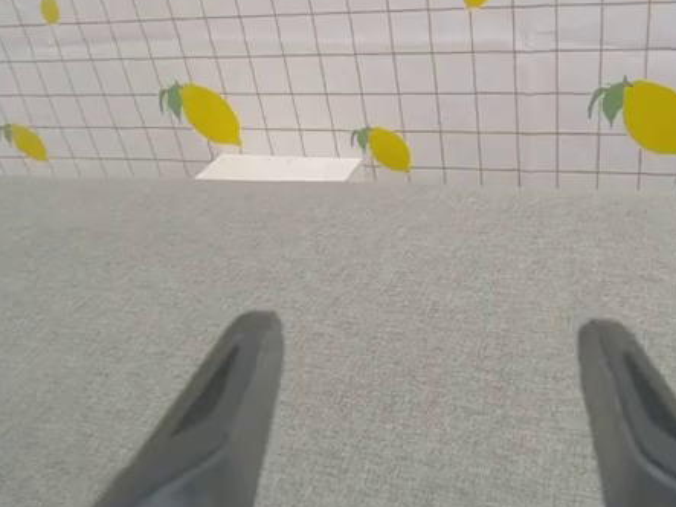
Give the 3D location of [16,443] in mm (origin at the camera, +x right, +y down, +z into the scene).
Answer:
(-113, 68, 273)

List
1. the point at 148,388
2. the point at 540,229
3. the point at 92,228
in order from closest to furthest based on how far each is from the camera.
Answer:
1. the point at 148,388
2. the point at 540,229
3. the point at 92,228

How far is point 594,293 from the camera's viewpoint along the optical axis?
290 mm

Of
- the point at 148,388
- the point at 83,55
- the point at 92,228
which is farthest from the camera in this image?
the point at 83,55

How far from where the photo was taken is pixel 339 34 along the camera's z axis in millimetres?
859

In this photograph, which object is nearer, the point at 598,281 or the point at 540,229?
the point at 598,281

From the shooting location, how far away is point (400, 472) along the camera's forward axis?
234mm

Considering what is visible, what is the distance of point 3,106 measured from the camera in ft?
3.640

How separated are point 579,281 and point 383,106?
618 mm

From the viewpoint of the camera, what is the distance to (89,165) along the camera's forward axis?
1111 mm

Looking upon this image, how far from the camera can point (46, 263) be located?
38.4 cm

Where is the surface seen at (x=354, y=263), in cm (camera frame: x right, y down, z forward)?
(0.8, 0.5, 33.5)

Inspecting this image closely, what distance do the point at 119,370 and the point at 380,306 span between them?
0.344 feet

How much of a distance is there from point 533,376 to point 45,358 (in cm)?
19.4

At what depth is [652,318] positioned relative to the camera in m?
0.275

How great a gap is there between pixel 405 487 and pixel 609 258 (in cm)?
14.3

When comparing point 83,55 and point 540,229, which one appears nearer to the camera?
point 540,229

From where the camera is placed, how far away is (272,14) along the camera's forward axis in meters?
0.877

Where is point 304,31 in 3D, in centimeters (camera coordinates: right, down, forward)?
(-3.7, -25.4, 87.3)

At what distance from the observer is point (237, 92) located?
0.951m

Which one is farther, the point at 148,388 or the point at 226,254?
the point at 226,254

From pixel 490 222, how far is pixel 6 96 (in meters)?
0.942

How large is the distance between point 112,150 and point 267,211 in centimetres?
74.8
